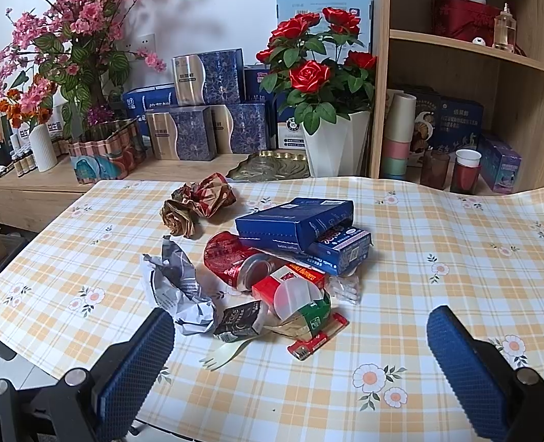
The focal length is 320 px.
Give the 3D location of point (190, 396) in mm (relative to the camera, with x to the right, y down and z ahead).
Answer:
(-97, 199, 313)

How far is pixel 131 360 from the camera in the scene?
80 mm

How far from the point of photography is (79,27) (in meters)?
0.745

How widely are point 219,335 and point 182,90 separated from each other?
776 mm

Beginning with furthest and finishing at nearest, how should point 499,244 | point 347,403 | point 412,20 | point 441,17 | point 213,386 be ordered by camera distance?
point 412,20 → point 441,17 → point 499,244 → point 213,386 → point 347,403

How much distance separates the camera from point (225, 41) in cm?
93.3

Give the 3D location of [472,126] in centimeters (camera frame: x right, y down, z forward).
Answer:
(60.3, -29.1, 78.7)

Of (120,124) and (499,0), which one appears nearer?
(499,0)

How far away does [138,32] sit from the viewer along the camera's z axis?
0.972 m

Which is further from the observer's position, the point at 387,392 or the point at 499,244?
the point at 499,244

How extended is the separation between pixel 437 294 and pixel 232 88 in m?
0.753

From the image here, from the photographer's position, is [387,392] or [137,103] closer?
[387,392]

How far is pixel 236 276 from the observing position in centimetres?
41.4

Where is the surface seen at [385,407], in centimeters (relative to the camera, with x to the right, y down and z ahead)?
(11.8, 20.3, 28.3)

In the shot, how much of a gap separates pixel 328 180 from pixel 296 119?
6.62 inches

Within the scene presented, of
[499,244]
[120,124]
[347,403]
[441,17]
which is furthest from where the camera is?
[120,124]

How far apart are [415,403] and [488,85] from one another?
94.3 cm

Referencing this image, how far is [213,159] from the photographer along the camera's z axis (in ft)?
3.166

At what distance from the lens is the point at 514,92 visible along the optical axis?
637 millimetres

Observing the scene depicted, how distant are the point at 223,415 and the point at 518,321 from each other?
42.0 cm

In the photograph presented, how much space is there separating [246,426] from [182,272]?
0.222 m

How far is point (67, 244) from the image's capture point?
1.883 feet

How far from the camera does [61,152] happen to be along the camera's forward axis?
4.025 ft
